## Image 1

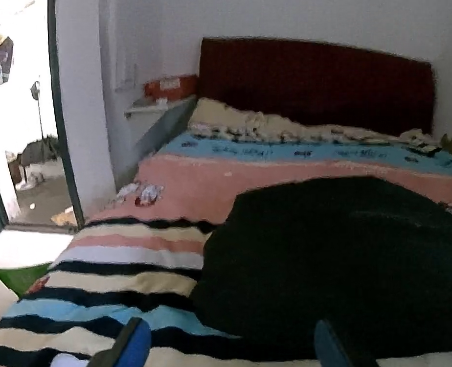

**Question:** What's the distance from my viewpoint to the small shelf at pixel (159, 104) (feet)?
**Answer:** 4.9 feet

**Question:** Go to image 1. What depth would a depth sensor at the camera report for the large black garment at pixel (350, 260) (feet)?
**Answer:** 1.1 feet

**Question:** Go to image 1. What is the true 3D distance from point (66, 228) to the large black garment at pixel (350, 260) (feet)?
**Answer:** 5.8 feet

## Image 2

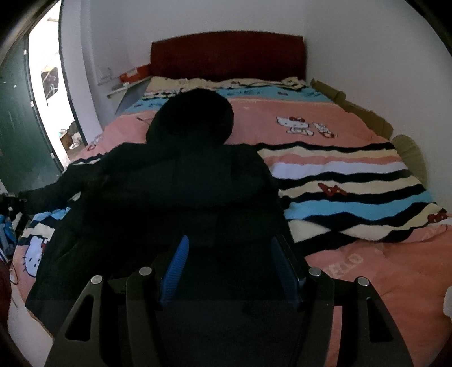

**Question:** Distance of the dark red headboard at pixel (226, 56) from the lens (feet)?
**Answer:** 3.9 feet

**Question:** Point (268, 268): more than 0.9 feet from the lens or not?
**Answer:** nope

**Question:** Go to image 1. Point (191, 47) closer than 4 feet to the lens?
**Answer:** nope

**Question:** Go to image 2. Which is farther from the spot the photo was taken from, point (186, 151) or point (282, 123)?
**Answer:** point (282, 123)

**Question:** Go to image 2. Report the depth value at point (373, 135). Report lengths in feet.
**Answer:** 1.8 feet

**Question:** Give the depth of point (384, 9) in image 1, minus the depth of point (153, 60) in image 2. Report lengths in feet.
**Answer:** 1.0 feet

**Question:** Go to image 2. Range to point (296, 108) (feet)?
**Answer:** 2.7 feet

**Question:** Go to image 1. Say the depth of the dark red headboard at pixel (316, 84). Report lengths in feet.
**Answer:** 5.4 feet

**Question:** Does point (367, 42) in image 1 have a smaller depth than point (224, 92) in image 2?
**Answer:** nope

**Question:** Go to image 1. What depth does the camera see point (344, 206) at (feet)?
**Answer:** 1.3 feet

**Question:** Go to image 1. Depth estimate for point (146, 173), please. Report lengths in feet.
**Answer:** 3.4 feet

